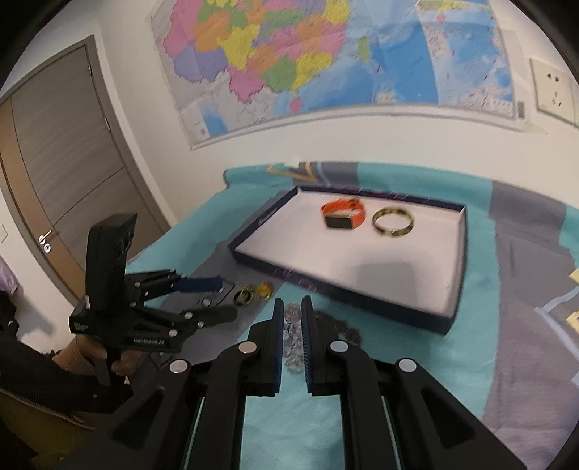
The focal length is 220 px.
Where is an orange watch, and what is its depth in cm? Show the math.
Location: (334, 221)
Opposite edges: (322, 214), (365, 213)
Apparent size = sqrt((365 - 322)**2 + (214 - 213)**2) = 43 px
Physical size ~ 6.3 cm
Depth = focal length * physical size / apparent size = 220 * 6.3 / 43 = 32.2 cm
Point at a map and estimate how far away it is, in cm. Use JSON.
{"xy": [242, 64], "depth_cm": 36.8}
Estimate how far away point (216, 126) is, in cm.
56.4
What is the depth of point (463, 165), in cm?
26.3
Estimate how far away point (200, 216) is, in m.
0.516
